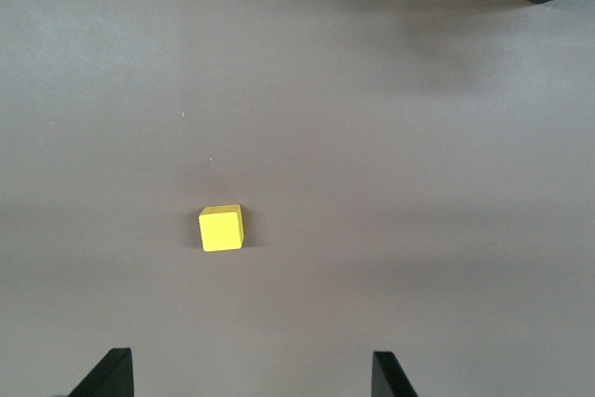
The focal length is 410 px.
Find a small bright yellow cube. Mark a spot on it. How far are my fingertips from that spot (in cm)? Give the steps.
Where the fingertips would meet: at (256, 361), depth ≈ 16.4 cm
Small bright yellow cube: at (221, 222), depth ≈ 51.8 cm
Forward = object depth − fingertip depth = 51.8 − 16.4 = 35.4 cm
Right of the fingertips ≈ -6.8 cm
Down from the fingertips ≈ -4.8 cm
Straight-line distance = √(forward² + right² + down²) = √(35.4² + (-6.8)² + (-4.8)²) = 36.4 cm
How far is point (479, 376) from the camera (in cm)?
64.2
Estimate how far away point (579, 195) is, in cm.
57.0
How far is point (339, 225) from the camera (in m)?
0.58
